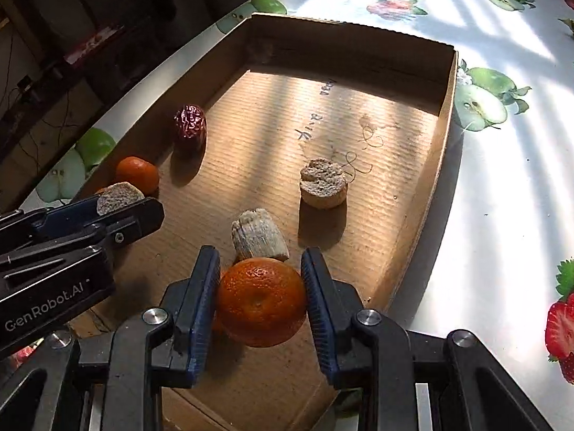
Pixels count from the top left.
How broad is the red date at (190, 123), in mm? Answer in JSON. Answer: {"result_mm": 24}
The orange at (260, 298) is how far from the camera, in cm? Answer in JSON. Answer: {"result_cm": 9.8}
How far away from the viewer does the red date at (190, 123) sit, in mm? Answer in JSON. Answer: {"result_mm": 238}
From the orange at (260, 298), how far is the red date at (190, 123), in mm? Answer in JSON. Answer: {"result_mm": 168}
